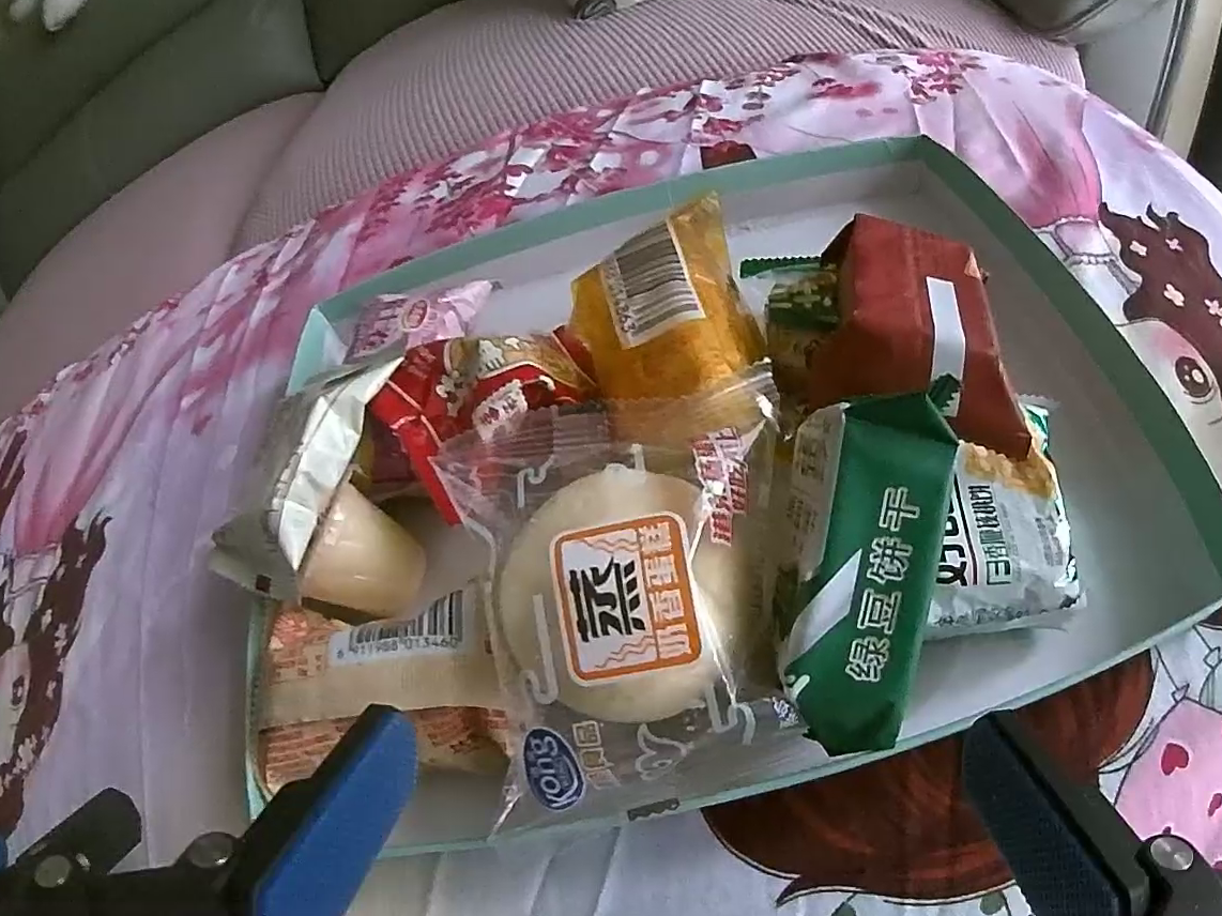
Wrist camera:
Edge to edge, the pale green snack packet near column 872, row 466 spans 3.2 centimeters.
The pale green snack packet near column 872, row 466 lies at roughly 12.0 centimeters from the camera.
